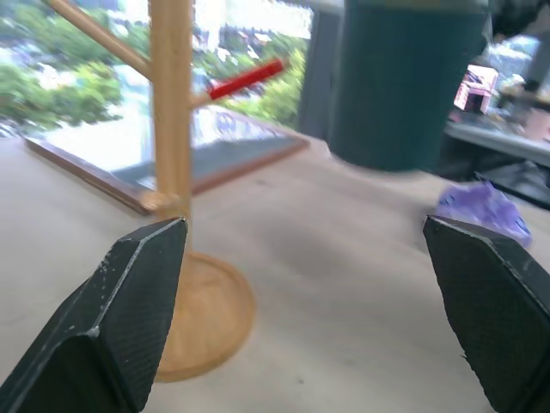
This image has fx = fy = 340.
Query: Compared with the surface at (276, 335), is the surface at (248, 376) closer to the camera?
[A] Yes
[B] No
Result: [A] Yes
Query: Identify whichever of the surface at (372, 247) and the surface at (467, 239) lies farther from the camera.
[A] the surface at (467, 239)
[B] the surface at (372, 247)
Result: [B] the surface at (372, 247)
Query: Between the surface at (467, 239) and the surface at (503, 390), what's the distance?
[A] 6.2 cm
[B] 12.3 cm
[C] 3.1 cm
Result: [C] 3.1 cm
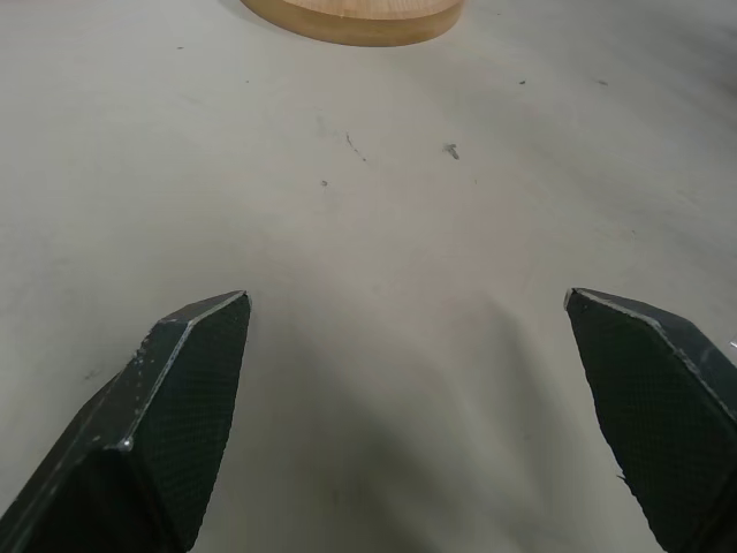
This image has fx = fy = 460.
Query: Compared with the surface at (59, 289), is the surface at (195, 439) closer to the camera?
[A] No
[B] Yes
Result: [B] Yes
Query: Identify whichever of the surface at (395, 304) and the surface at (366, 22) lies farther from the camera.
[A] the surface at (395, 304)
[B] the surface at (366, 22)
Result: [B] the surface at (366, 22)
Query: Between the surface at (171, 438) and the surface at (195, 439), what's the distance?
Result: 0.7 cm
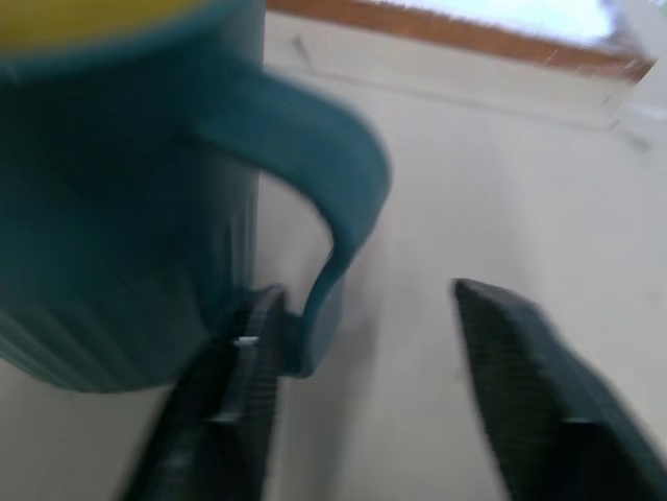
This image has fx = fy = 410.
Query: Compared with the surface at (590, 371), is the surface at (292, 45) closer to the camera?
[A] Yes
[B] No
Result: [B] No
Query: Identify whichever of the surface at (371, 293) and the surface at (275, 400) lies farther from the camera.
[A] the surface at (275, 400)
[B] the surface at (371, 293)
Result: [B] the surface at (371, 293)
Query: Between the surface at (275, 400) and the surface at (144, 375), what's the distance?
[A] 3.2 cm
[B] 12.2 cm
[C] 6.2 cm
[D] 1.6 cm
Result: [A] 3.2 cm
